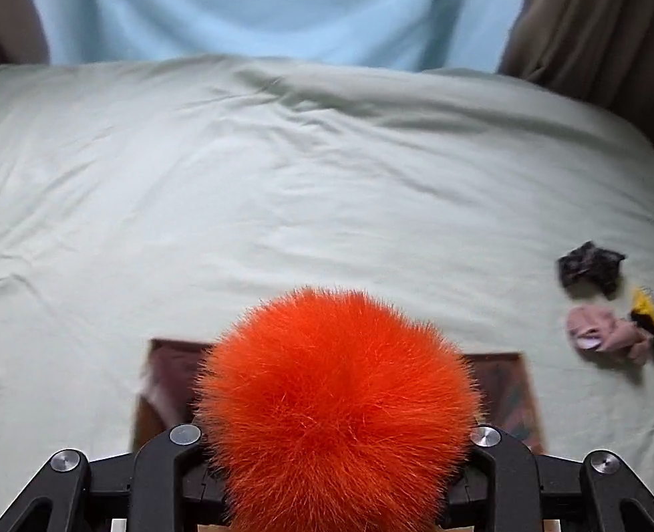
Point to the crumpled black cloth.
(590,266)
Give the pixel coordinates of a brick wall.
I can't spot any brick wall.
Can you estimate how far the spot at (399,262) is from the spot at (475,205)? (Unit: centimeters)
Looks like 17.7 centimeters.
